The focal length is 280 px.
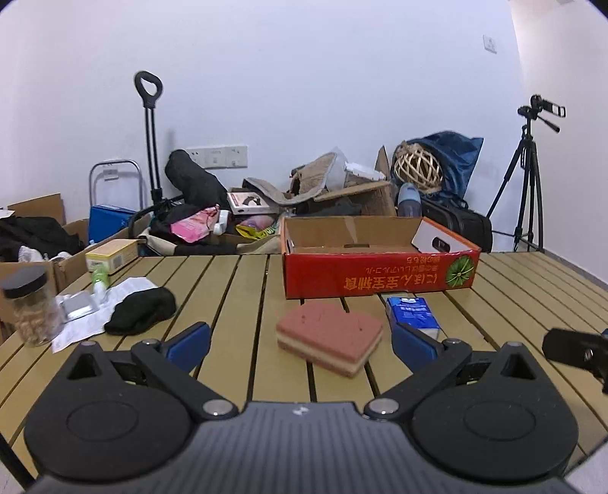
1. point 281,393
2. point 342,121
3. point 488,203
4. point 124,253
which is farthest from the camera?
point 488,203

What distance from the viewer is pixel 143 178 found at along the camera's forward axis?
103.6 centimetres

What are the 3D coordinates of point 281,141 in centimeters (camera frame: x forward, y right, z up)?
(105.0, -7.9, 44.2)

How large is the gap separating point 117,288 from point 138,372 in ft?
1.451

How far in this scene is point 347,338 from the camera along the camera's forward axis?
0.905 feet

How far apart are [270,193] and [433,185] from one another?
61.5 centimetres

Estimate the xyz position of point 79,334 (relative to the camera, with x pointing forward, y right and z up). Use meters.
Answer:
(0.291, -0.307, -0.111)

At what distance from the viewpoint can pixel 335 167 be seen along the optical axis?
2.742 feet

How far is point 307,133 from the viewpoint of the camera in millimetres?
1043

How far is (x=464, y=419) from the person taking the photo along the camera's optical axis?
49 mm

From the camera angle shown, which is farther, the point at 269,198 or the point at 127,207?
the point at 127,207

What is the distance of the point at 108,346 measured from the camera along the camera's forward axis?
0.928 feet

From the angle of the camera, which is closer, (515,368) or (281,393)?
(515,368)

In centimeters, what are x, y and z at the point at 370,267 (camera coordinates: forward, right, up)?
(40.0, 9.9, -1.9)

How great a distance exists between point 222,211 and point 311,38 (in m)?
0.824

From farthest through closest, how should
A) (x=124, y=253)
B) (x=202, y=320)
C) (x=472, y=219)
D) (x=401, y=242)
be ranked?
(x=472, y=219) → (x=401, y=242) → (x=124, y=253) → (x=202, y=320)

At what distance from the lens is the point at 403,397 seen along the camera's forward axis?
6.3 cm

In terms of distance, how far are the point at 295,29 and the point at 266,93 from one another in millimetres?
318

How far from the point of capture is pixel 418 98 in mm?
1005

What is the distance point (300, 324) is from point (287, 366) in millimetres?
47

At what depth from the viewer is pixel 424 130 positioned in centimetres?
105.3

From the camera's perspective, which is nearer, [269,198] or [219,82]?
[269,198]

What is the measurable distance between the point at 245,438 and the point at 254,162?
111.3 centimetres
